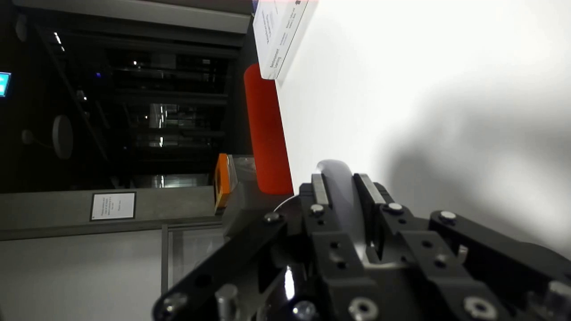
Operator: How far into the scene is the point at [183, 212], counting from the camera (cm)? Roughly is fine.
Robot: About 251 cm from the camera.
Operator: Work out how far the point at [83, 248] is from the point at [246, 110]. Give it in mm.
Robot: I get 2429 mm.
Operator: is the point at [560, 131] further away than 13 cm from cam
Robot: yes
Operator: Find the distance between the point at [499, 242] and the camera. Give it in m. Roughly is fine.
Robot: It's about 0.10 m away.
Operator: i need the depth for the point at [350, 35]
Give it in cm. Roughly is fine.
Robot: Depth: 43 cm.
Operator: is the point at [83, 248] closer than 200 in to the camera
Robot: yes
